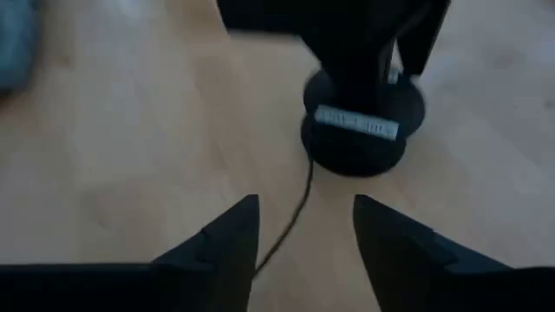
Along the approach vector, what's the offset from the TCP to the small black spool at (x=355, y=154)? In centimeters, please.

5.7 cm

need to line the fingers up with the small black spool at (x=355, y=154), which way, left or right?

right

